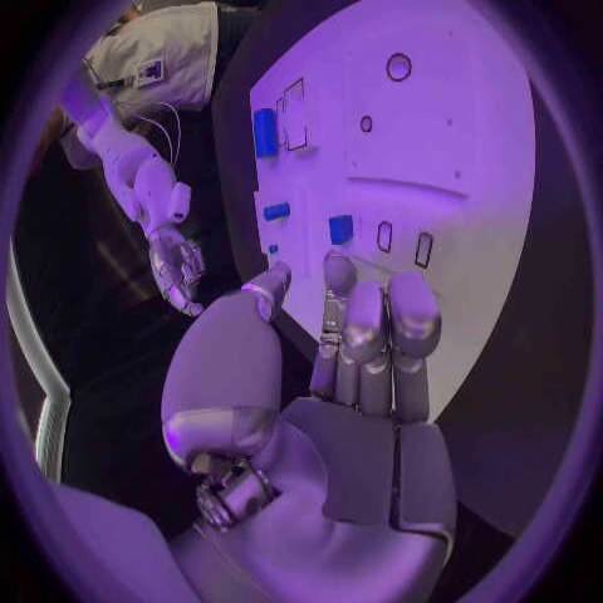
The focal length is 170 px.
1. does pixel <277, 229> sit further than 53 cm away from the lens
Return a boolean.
False
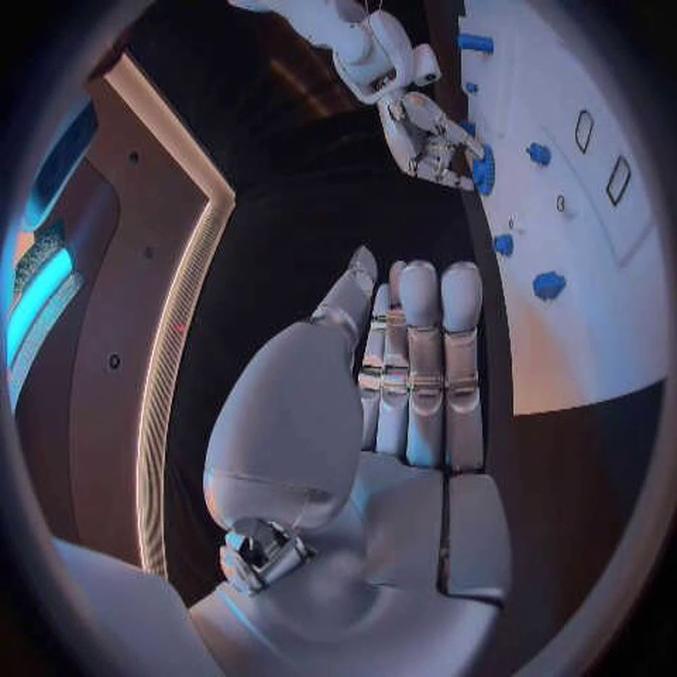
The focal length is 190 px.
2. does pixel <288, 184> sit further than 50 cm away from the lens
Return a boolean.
True
